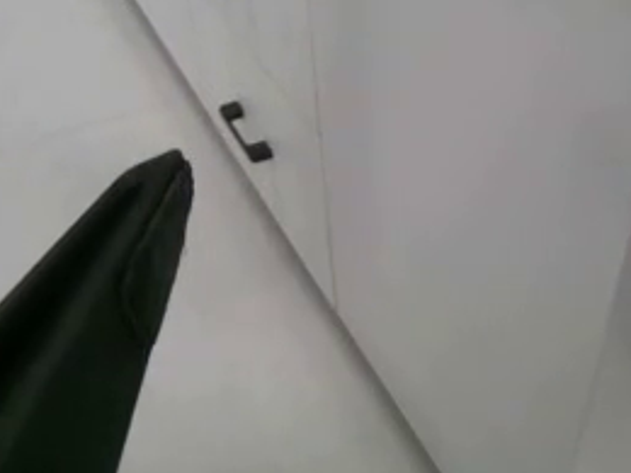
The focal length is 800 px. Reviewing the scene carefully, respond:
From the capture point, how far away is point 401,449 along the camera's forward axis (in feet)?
2.599

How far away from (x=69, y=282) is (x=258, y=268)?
89.9 centimetres

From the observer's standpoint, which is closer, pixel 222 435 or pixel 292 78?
pixel 292 78

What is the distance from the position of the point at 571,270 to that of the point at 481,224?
0.260 ft

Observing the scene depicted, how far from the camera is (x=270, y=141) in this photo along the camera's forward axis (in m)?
0.816

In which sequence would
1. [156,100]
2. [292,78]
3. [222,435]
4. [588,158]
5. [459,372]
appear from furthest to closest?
[156,100] → [222,435] → [292,78] → [459,372] → [588,158]

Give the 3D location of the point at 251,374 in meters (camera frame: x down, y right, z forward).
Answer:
(0.150, -0.067, 0.896)

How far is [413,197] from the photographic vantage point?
48.9cm

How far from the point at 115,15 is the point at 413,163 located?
1.131 m

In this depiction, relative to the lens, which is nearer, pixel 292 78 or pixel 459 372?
pixel 459 372

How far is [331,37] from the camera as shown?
0.529m

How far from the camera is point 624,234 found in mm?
290

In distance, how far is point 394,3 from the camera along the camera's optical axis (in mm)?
415

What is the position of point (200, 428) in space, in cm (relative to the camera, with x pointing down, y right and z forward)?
(19.9, -11.7, 86.6)

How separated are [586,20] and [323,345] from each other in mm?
667

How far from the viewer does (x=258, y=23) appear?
69.8 cm

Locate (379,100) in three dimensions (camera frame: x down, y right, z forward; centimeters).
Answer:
(-8.4, 4.0, 48.5)

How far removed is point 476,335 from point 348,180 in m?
0.186

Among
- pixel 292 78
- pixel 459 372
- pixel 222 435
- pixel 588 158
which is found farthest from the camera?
pixel 222 435

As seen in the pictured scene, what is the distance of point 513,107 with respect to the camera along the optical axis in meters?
0.336

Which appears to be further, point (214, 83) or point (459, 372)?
point (214, 83)

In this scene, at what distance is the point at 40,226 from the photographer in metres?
1.115

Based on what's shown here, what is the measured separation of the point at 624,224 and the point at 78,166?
1012mm
